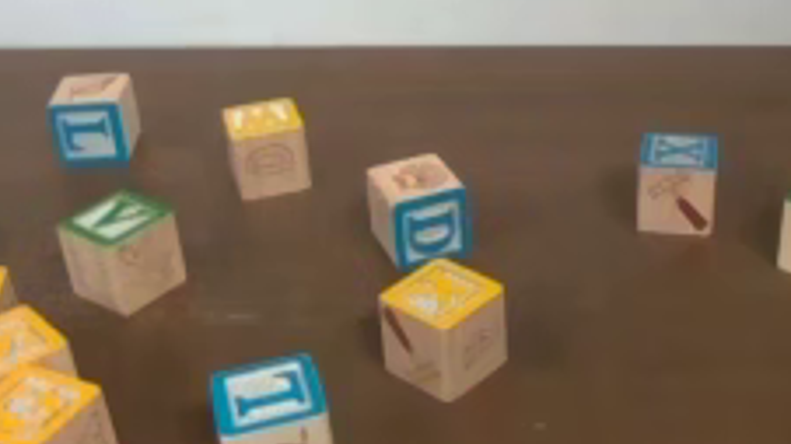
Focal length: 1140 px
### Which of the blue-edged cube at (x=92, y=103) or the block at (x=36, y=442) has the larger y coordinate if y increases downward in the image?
the block

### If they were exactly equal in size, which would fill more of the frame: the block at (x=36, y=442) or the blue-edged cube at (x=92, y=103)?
the block

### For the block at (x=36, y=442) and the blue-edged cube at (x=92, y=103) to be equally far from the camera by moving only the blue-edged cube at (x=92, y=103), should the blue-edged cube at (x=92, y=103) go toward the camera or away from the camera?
toward the camera

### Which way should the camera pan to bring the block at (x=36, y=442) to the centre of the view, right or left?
left

